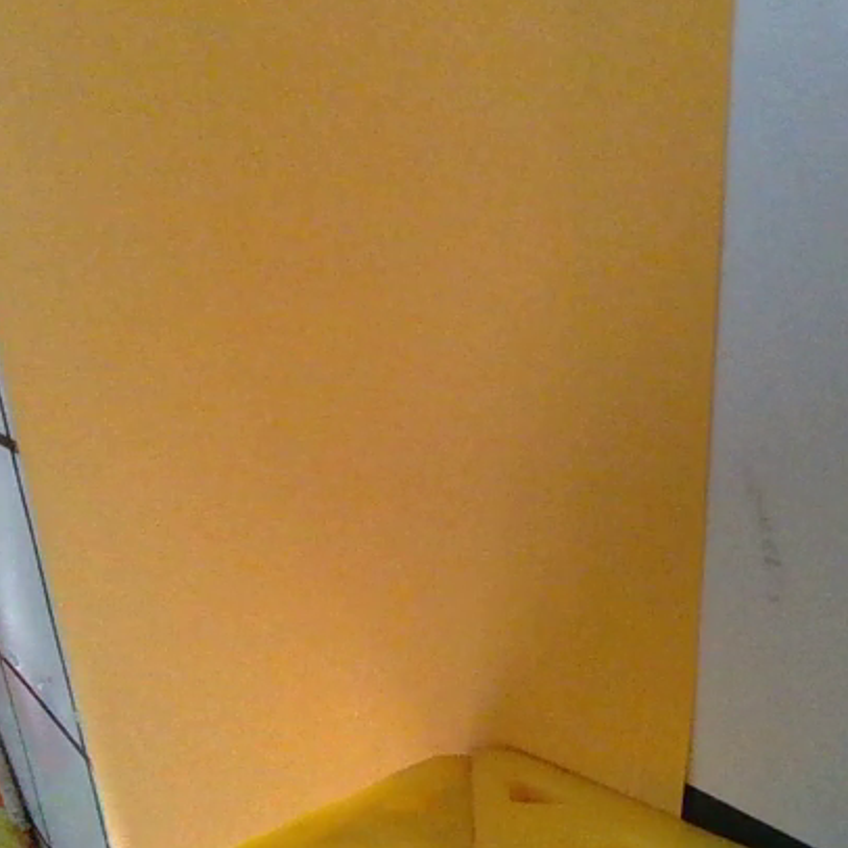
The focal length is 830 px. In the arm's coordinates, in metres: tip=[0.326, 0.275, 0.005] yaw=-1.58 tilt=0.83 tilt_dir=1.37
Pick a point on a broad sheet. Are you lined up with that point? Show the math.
Broad sheet: pixel (354, 360)
Spot straight below the gripper: (475, 796)
Error right in the picture ≈ -0.015 m
Error up in the picture ≈ 0.048 m
Picture right, in the arm's axes = (cos(yaw), sin(yaw)) = (cos(-1.58), sin(-1.58)) = (-0.009, -1.000)
Picture up, in the arm's axes = (-sin(yaw), cos(yaw)) = (1.000, -0.009)
Move = error right × picture right + error up × picture up = -0.015 × (-0.009, -1.000) + 0.048 × (1.000, -0.009) = (0.048, 0.015) m
Target = tip + move = (0.326, 0.275) + (0.048, 0.015) = (0.374, 0.290) m
Distance to move = √(0.048² + 0.015²) = 0.050 m
Lined up (within 0.02 m)? 0.050 ≥ 0.02, so no
